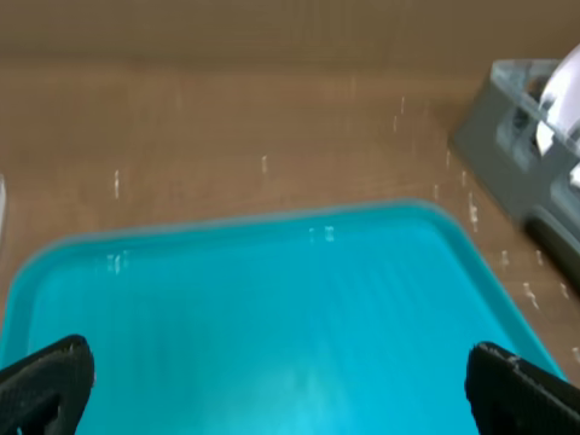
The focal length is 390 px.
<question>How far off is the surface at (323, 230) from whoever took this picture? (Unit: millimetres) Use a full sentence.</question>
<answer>The surface at (323, 230) appears at a camera distance of 395 millimetres.</answer>
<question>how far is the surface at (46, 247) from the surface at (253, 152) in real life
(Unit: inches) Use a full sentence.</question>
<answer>The estimated distance from the surface at (46, 247) to the surface at (253, 152) is 9.3 inches.</answer>
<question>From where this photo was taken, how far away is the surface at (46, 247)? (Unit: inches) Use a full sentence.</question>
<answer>The camera is separated from the surface at (46, 247) by 13.3 inches.</answer>
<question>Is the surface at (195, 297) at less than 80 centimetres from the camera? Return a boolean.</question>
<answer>True</answer>
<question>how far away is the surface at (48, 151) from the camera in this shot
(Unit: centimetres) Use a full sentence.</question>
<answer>The camera is separated from the surface at (48, 151) by 41.9 centimetres.</answer>
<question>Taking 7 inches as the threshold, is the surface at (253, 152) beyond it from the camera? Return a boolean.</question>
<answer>True</answer>
